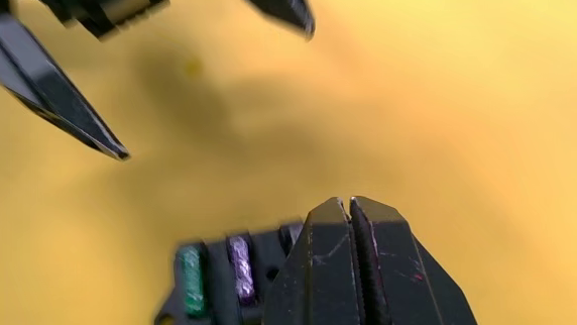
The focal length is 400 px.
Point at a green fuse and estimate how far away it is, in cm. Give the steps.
Pixel: (190, 256)
Opposite edges: (188, 246), (197, 317)
Apparent size = sqrt((197 - 188)^2 + (317 - 246)^2) = 72 px
Actual size: about 2.3 cm
Distance = focal length * actual size / apparent size = 400 * 2.3 / 72 = 12.8 cm
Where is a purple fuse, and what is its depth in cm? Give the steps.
Pixel: (237, 246)
Opposite edges: (236, 236), (246, 305)
Apparent size = sqrt((246 - 236)^2 + (305 - 236)^2) = 70 px
Actual size: about 2.3 cm
Distance = focal length * actual size / apparent size = 400 * 2.3 / 70 = 13.1 cm
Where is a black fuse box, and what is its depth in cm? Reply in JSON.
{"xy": [206, 321], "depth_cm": 11.3}
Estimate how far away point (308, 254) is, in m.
0.070
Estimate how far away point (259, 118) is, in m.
0.197
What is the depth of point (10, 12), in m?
0.123
